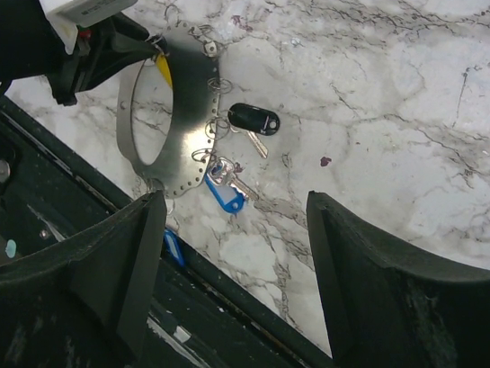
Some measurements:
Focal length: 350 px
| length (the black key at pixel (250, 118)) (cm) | 5 |
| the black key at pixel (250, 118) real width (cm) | 2 |
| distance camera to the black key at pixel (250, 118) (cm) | 31 |
